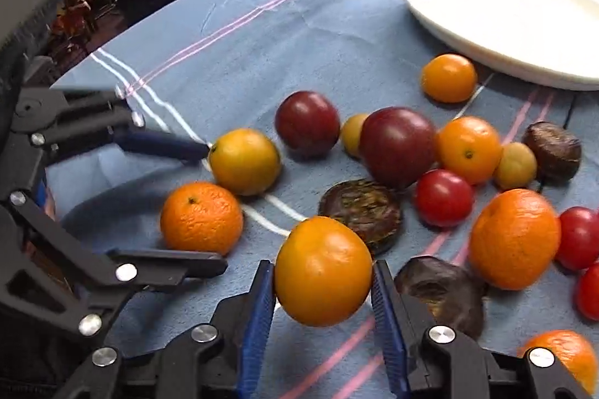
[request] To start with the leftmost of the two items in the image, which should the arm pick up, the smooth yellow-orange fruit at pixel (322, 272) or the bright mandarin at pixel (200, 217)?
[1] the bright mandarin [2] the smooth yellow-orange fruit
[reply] 1
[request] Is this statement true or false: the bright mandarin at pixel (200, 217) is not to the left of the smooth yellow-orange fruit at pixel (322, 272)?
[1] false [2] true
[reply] 1
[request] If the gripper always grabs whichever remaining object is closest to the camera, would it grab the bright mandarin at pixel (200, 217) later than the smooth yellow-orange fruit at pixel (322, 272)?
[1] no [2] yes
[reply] 2
